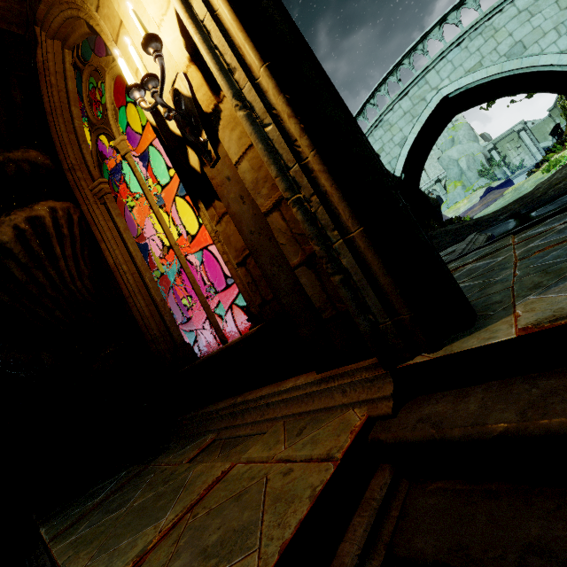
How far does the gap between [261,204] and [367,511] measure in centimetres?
160

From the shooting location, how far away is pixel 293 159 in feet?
5.04

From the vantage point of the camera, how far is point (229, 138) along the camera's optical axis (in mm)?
1806

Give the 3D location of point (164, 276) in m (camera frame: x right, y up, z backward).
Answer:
(-1.66, 0.09, -3.95)

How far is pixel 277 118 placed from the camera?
158cm

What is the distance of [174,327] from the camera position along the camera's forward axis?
142 inches

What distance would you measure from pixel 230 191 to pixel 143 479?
2.46 m

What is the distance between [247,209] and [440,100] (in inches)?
581

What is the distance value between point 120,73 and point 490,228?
423 inches

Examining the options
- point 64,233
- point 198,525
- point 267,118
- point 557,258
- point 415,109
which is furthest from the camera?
point 415,109

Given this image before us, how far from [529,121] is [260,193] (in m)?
52.8

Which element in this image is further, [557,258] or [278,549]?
[557,258]

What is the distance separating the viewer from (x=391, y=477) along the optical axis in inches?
46.4

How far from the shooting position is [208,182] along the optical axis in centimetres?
218

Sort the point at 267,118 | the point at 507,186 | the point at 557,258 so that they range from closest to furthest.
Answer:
the point at 267,118 → the point at 557,258 → the point at 507,186

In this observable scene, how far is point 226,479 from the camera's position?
5.12 ft

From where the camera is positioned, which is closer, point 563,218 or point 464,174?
point 563,218

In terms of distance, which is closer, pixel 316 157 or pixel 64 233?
pixel 316 157

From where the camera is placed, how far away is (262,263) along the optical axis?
190cm

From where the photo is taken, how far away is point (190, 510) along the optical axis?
1438 millimetres

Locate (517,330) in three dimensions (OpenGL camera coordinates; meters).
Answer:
(0.92, -0.19, -1.12)

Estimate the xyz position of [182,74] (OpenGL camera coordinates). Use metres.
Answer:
(-0.67, 1.37, -1.86)

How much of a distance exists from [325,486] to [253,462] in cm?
65
